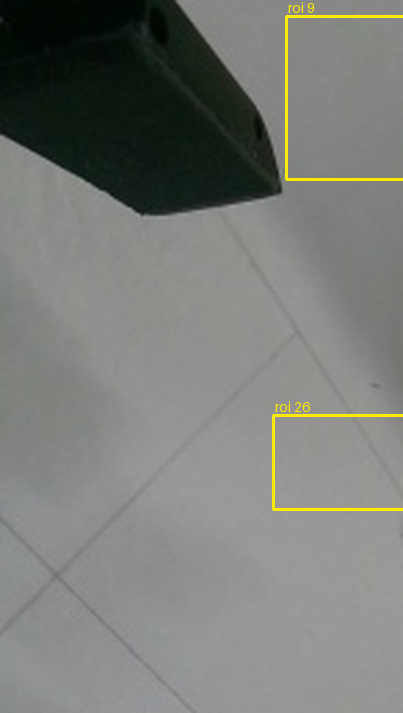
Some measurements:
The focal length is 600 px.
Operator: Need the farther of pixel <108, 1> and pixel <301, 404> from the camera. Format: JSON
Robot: {"answer": "pixel <301, 404>"}
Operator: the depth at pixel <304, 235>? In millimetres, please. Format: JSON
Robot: {"answer_mm": 177}
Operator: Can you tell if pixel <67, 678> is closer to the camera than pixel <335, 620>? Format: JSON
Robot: {"answer": true}
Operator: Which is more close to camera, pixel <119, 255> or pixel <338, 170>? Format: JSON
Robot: {"answer": "pixel <119, 255>"}
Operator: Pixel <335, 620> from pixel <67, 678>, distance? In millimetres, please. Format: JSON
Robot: {"answer_mm": 81}
